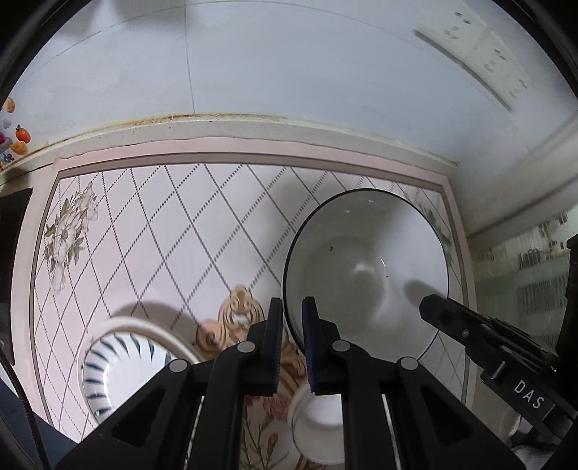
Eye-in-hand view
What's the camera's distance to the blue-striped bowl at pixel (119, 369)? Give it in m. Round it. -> 0.18 meters
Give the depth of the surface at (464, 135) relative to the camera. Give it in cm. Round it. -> 29 centimeters
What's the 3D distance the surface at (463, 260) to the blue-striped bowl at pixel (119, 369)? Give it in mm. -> 600 millimeters
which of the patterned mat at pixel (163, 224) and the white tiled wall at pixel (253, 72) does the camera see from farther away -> the patterned mat
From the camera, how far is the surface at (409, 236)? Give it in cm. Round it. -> 14 centimeters
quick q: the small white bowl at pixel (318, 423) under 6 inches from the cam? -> no
